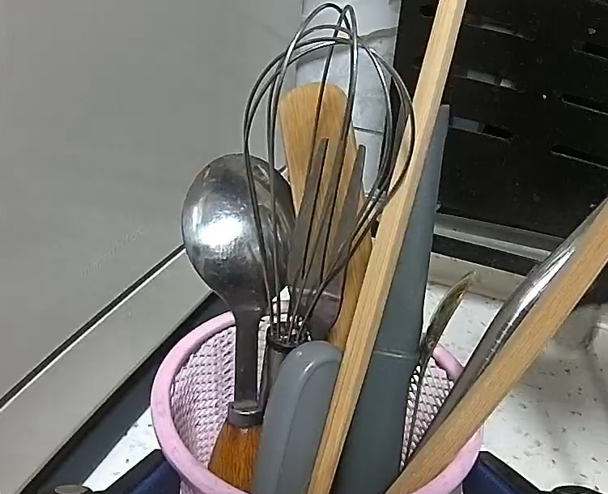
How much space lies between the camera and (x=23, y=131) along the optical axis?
166mm

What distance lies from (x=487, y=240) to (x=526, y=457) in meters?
0.13

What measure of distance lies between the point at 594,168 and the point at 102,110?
9.55 inches

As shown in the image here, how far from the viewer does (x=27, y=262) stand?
18.3 centimetres

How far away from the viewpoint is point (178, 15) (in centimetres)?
22.9

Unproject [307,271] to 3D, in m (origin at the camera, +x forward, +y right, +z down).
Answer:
(0.146, 0.001, 0.006)

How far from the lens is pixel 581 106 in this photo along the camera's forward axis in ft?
0.93

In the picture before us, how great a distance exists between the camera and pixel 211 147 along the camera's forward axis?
0.29 metres

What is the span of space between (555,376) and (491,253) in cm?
8.0

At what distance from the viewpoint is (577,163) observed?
0.30m

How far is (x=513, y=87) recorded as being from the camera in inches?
11.59

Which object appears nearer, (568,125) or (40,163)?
(40,163)

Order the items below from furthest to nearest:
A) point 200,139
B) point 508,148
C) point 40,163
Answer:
point 508,148 → point 200,139 → point 40,163

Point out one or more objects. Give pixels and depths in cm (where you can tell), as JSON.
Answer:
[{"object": "speckled desk", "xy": [607, 393], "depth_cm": 30.6}, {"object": "metal spoon", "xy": [221, 232]}, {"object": "wire whisk", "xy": [325, 120]}]

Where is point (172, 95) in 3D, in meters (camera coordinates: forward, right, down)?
(0.243, -0.055, -0.064)

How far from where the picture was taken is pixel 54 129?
0.589 ft

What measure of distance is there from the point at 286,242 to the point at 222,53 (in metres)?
0.16

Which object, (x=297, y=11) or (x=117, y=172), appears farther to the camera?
(x=297, y=11)
